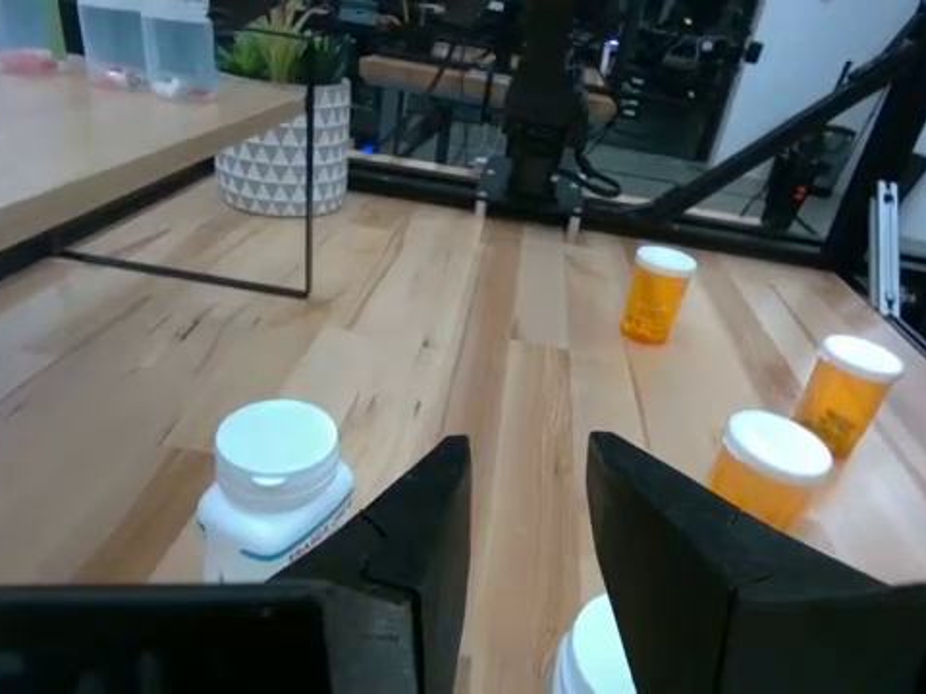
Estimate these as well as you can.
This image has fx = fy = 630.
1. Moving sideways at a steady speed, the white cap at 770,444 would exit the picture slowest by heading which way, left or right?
Left.
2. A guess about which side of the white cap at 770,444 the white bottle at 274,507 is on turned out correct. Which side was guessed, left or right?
Left.
